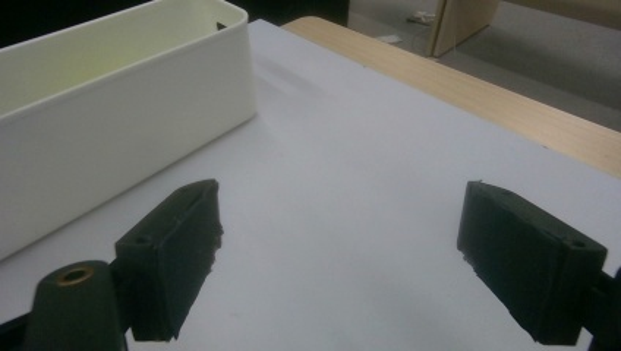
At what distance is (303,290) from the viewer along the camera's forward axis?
0.657ft

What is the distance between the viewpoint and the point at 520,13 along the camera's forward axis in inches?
77.11

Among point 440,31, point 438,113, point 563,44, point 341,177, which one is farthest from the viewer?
point 563,44

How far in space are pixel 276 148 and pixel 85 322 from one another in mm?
250

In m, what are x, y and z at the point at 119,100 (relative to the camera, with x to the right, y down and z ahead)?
(-0.128, -0.052, 0.213)

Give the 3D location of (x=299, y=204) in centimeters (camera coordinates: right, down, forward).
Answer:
(-0.8, 2.1, 24.5)

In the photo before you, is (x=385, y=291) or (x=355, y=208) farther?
(x=355, y=208)

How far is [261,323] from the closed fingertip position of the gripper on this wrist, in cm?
11.6

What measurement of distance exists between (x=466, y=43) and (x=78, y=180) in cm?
198.7

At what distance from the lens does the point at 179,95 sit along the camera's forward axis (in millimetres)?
242

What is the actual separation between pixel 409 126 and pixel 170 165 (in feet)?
0.720

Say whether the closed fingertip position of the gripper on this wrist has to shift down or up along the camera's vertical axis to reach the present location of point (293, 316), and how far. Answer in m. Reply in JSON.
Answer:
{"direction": "down", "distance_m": 0.076}

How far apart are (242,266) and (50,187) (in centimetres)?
14.2

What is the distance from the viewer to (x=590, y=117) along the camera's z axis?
133.6 centimetres

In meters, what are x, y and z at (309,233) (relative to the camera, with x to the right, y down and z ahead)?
(0.000, 0.041, 0.228)

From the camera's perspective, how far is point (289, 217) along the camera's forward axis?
237 mm

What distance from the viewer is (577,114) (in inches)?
52.96

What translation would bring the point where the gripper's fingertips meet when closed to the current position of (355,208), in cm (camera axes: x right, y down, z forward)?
(2.5, 1.6, 12.8)

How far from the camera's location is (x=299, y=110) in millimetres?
323

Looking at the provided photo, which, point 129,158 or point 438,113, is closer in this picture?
point 129,158

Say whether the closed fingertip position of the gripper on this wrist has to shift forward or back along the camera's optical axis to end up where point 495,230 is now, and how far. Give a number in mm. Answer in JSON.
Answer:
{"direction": "back", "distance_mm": 41}

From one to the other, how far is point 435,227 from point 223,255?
151 mm

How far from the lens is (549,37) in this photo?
1768 millimetres

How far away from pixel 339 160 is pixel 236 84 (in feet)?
0.360

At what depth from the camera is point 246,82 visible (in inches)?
11.04

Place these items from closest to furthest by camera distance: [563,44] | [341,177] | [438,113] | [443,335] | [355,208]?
1. [443,335]
2. [355,208]
3. [341,177]
4. [438,113]
5. [563,44]

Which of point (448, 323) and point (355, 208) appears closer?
point (448, 323)
